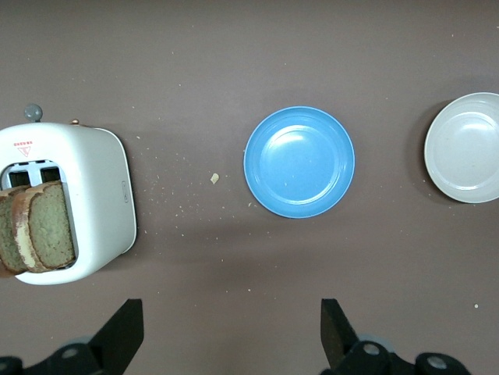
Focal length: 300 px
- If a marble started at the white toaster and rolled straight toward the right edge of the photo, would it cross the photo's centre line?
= yes
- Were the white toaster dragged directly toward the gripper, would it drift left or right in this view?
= right
